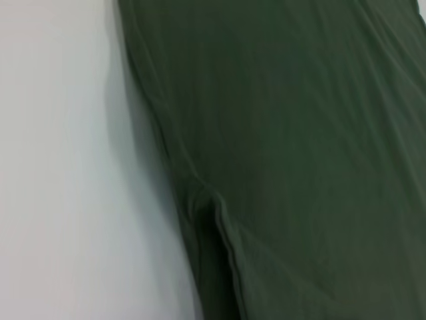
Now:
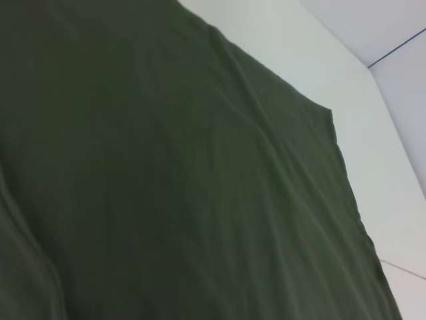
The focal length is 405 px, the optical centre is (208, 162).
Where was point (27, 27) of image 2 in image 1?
out of view
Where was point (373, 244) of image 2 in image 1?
out of view
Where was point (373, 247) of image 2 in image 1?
out of view
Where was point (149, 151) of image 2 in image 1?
[275, 17]
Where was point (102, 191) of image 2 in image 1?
[251, 49]
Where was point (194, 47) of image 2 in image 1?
out of view
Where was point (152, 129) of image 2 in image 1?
out of view
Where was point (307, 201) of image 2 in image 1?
[404, 66]
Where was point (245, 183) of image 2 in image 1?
[352, 47]
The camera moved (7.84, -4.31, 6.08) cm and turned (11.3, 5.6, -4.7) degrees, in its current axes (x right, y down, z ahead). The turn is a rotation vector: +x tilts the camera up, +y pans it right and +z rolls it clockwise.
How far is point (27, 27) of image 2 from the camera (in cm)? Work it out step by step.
In image 1: out of view, so can't triangulate
Depth ≈ 30.2 cm
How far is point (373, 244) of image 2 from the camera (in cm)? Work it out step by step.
In image 1: out of view, so can't triangulate
Depth ≈ 52.7 cm
